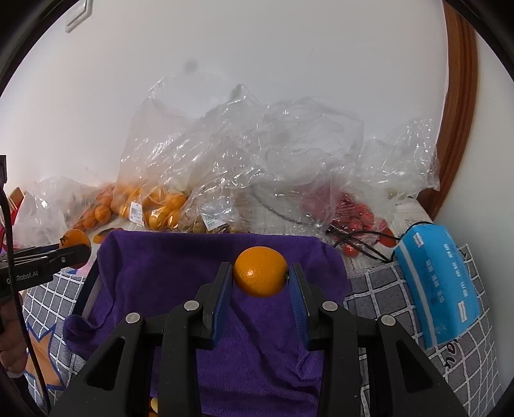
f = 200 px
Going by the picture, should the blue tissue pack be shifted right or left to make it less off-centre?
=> left
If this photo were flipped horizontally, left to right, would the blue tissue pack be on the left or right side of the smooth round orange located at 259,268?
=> left
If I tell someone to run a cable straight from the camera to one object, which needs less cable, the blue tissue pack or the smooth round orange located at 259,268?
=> the smooth round orange
